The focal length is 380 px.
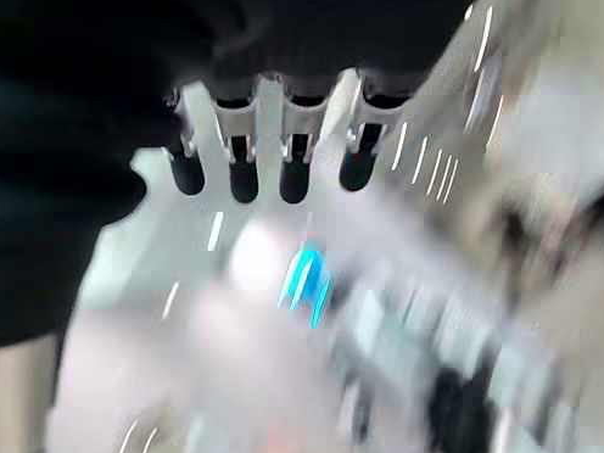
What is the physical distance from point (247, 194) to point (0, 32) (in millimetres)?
158

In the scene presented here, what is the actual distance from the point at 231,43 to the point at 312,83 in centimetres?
6.0

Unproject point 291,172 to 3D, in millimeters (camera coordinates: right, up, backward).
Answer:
(-6, 27, -196)

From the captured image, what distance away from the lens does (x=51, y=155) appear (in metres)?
0.062

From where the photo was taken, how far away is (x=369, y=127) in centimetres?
16.0

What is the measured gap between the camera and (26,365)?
0.078m

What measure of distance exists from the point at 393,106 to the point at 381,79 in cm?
3.4

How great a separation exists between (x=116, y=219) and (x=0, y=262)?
0.022m

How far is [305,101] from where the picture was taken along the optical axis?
6.08 inches

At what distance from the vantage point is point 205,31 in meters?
0.069

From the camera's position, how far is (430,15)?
0.083 metres

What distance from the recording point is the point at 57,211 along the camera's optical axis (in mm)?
66

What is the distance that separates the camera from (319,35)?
84mm

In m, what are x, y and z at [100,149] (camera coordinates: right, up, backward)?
(-0.036, 0.014, -0.066)

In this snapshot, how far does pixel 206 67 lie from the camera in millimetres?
77

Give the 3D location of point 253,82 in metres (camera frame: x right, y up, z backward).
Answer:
(-0.017, 0.049, -0.135)

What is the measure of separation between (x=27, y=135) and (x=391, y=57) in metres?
0.077

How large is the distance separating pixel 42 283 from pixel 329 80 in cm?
10.7
